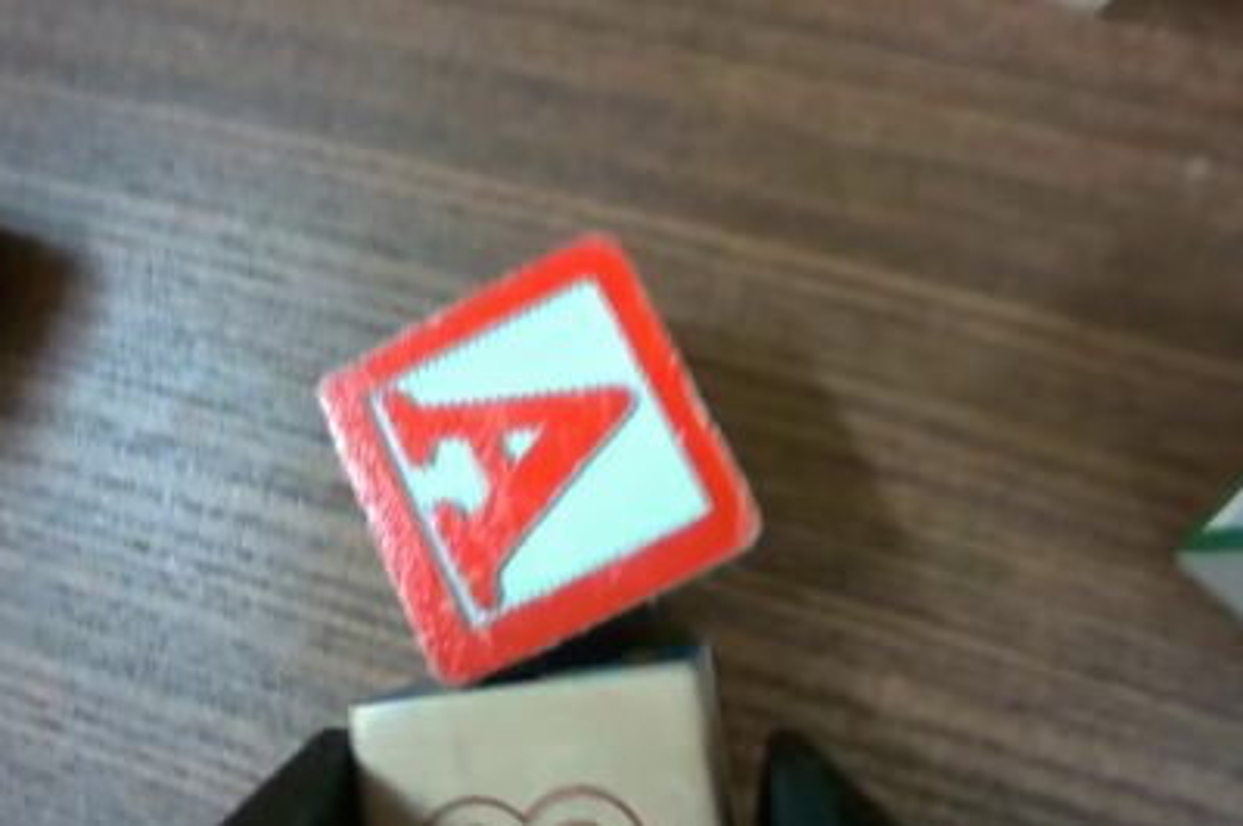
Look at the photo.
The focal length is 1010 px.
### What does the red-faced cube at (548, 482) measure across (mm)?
29 mm.

